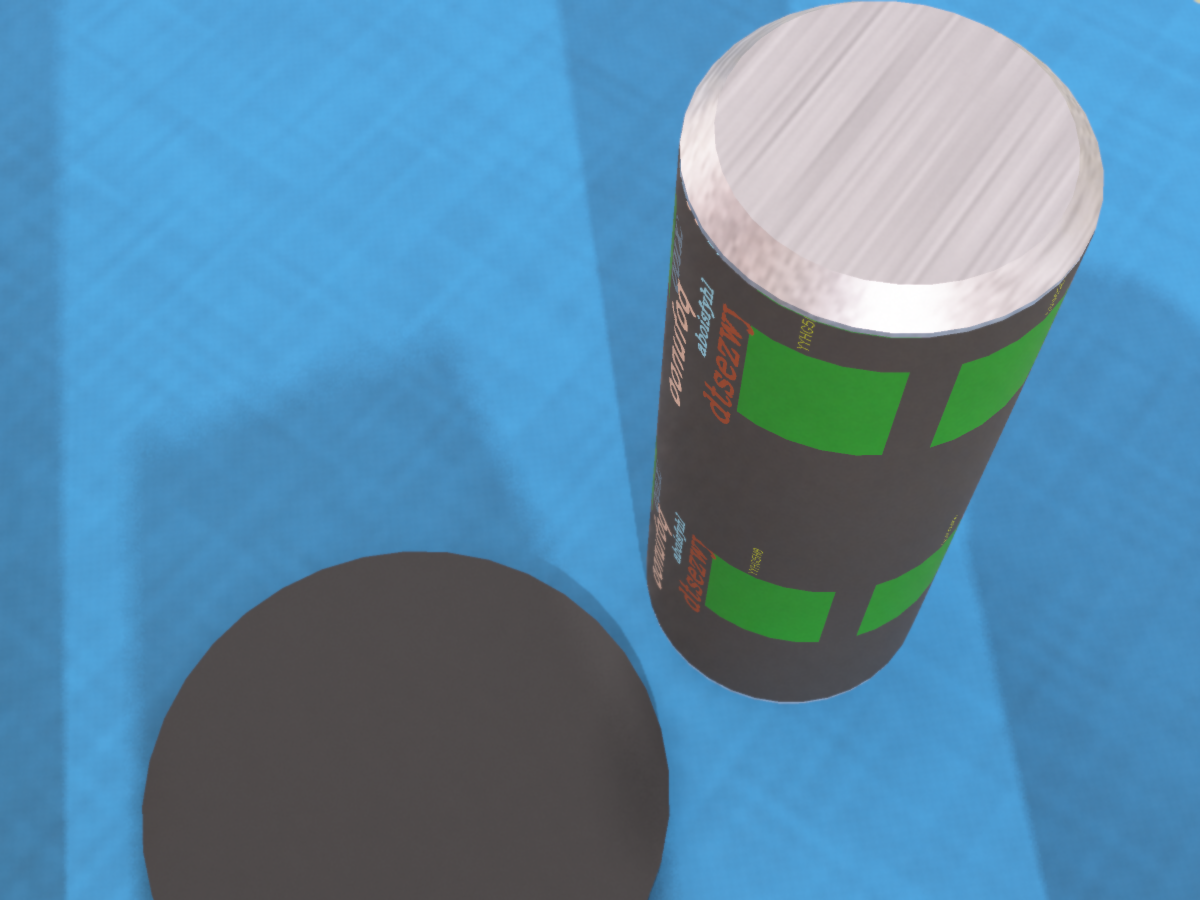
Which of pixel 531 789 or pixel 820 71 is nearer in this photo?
pixel 820 71

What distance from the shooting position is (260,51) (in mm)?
379

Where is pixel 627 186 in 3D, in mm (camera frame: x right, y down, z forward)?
(6, -60, 360)

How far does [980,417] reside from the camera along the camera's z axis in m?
0.211

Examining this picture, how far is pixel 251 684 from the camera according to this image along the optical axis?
297mm

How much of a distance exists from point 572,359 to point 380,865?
114 millimetres

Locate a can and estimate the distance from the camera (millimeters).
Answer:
(849, 328), 187 millimeters

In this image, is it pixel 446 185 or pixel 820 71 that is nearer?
pixel 820 71

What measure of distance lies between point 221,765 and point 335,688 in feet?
0.081

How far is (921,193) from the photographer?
0.191 m

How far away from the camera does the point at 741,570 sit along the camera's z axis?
0.828ft

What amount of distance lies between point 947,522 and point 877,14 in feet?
0.264

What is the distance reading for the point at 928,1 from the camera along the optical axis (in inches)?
15.29

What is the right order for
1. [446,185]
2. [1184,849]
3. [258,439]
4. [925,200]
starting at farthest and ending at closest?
[446,185] → [258,439] → [1184,849] → [925,200]

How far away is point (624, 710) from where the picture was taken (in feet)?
0.968

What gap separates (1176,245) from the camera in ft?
1.158

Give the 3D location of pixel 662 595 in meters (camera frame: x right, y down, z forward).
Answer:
(0.011, 0.027, 0.290)

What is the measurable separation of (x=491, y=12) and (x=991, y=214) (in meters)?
0.224
